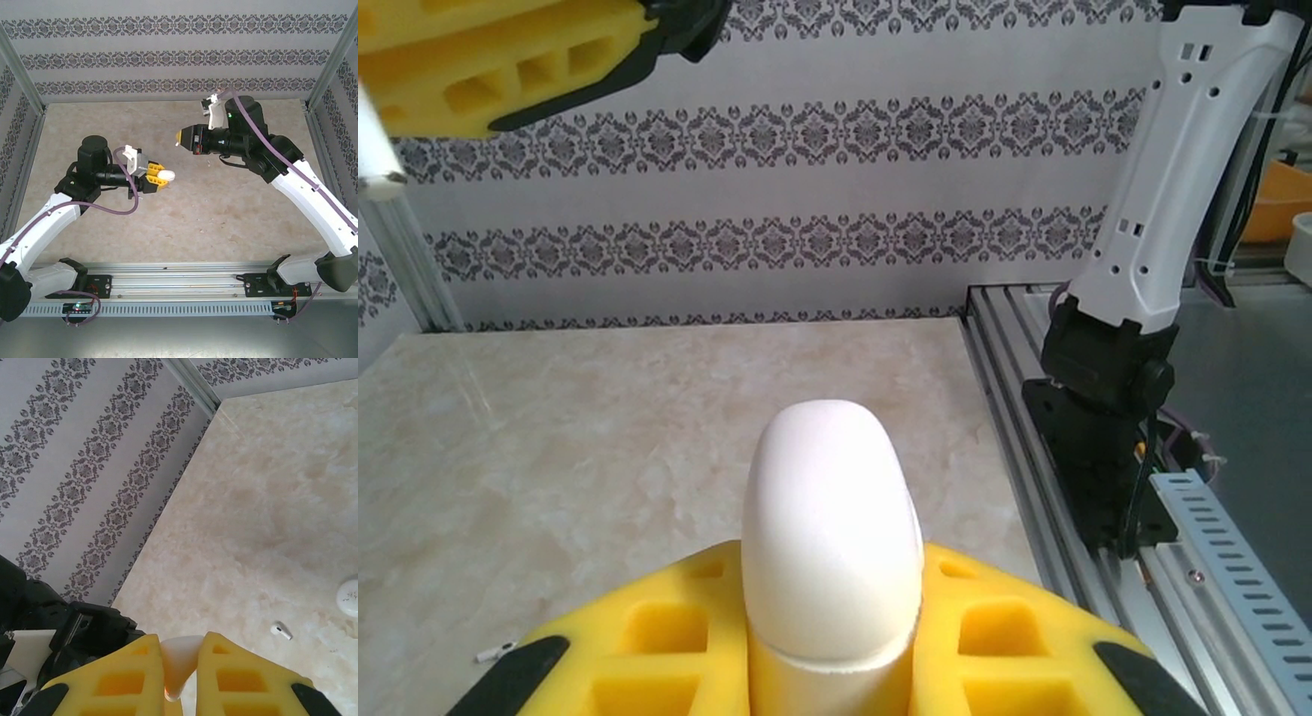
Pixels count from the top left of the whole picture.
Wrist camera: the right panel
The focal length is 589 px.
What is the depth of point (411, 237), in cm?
74.0
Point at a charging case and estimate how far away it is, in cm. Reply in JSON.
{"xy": [833, 537], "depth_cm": 6.1}
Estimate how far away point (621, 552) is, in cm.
45.4
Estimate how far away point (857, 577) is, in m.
0.060
